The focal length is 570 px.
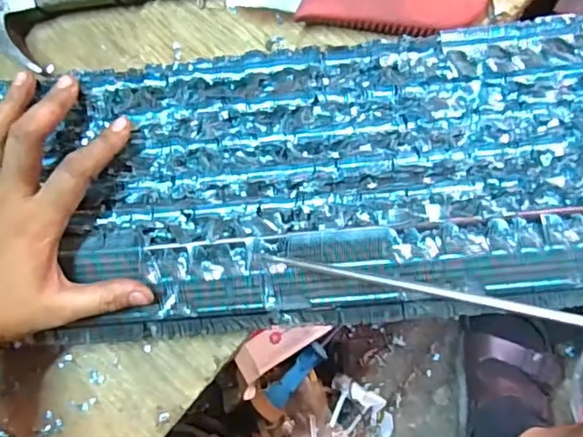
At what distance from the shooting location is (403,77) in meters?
0.34

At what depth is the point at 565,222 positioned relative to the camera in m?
0.34

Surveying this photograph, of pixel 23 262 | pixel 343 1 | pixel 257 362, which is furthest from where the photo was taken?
pixel 257 362

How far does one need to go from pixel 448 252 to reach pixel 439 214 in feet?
0.08

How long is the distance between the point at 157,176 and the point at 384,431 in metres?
0.47

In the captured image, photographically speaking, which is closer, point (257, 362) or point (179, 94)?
point (179, 94)

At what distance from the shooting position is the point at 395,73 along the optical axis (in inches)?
13.58

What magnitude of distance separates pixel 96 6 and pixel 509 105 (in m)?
0.27

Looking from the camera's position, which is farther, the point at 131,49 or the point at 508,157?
the point at 131,49

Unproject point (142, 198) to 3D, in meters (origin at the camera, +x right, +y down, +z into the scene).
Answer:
(-0.093, -0.012, 0.360)

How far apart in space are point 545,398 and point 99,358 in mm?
477

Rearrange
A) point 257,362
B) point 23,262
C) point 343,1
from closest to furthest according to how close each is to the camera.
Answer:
point 23,262 < point 343,1 < point 257,362

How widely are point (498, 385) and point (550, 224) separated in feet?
1.02

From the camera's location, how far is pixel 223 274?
35.2 centimetres

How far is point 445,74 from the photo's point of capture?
344 millimetres

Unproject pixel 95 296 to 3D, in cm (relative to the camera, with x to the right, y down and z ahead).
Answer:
(-11.5, 4.6, 33.5)

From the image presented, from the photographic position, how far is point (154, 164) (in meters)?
0.36

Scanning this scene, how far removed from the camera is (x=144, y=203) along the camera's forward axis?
0.36 metres

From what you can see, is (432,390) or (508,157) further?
(432,390)

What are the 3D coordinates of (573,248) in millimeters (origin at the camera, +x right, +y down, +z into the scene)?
(167, 18, 339)

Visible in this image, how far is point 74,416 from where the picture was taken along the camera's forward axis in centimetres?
38.1

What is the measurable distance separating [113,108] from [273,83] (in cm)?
9.9

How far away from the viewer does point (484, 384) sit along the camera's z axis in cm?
61.5
